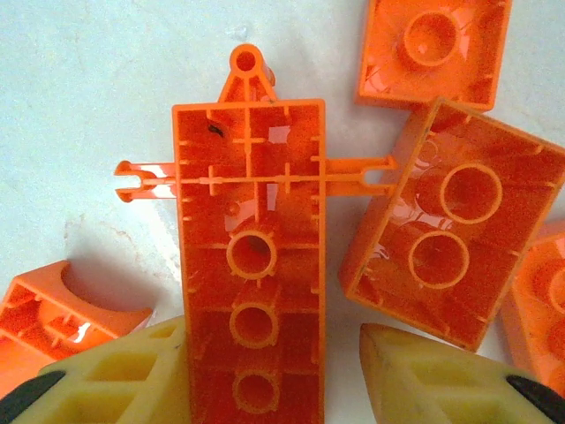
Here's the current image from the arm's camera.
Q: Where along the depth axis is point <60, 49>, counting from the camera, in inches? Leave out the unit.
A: 3.9
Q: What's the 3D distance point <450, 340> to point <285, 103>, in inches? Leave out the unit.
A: 2.5
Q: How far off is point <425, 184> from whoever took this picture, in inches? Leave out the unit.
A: 3.3
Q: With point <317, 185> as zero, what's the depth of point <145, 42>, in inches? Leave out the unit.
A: 1.0
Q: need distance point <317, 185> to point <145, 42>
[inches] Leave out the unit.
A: 2.6
